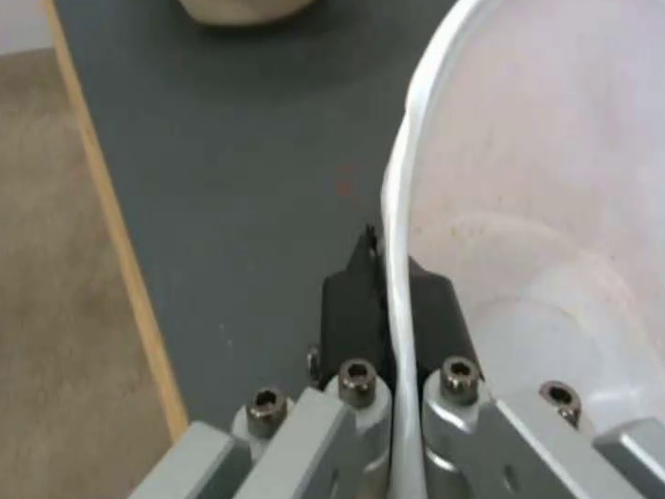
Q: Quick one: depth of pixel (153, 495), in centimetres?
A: Depth: 6.9 cm.
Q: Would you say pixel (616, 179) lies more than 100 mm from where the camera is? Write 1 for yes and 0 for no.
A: 1
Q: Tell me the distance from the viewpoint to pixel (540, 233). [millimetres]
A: Roughly 212 mm from the viewpoint.
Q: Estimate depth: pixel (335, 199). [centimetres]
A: Looks like 29.8 cm.
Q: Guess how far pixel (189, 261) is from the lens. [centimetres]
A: I'd say 26.2 cm.
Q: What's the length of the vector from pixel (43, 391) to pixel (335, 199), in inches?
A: Close to 34.8 in.
